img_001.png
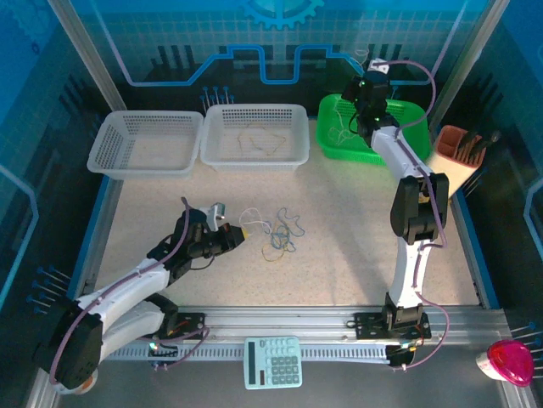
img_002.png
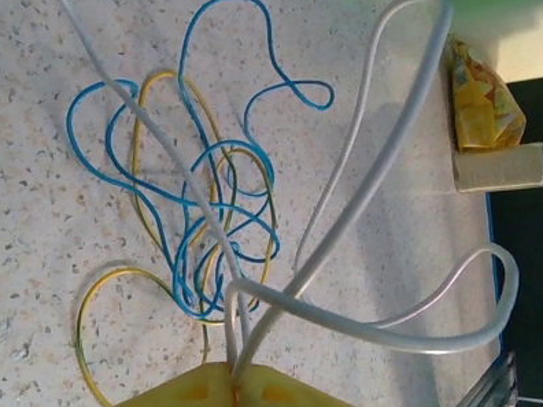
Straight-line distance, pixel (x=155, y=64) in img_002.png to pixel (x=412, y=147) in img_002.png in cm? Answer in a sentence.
From pixel (x=155, y=64) in img_002.png to pixel (x=412, y=147) in img_002.png it is 30.8 cm.
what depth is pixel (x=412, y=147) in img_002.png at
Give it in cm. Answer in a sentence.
The distance between the lens and pixel (x=412, y=147) in img_002.png is 48.0 cm.
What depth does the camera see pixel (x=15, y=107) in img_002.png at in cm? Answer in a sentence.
Pixel (x=15, y=107) in img_002.png sits 17.0 cm from the camera.
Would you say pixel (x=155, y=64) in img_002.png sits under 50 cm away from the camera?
Yes
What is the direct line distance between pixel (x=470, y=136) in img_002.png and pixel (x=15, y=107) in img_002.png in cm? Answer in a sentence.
Between pixel (x=470, y=136) in img_002.png and pixel (x=15, y=107) in img_002.png, the distance is 48.7 cm.
